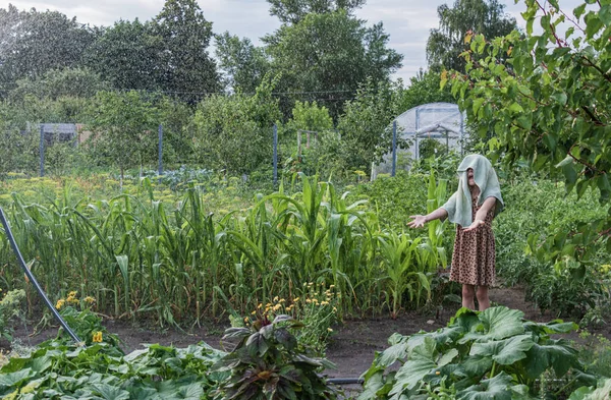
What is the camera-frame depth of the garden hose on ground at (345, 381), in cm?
294.9
